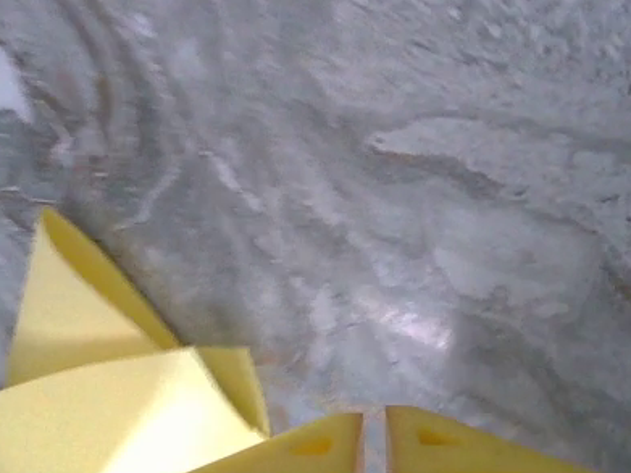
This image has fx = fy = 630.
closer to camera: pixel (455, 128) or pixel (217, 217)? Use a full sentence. From the camera's viewpoint, the closer of pixel (455, 128) and pixel (217, 217) is pixel (455, 128).
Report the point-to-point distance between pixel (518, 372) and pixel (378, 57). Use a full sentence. From pixel (518, 372) to pixel (378, 57) it is 5.1 cm.
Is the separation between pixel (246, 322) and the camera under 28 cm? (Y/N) Y
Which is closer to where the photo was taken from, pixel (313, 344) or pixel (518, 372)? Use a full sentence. Looking at pixel (313, 344) and pixel (518, 372), the camera sits closer to pixel (518, 372).
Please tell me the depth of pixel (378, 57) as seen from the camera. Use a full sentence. From where the picture was taken, pixel (378, 57) is about 9.3 cm away.
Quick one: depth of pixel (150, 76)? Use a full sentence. The estimated depth of pixel (150, 76) from the camera is 12.6 cm.
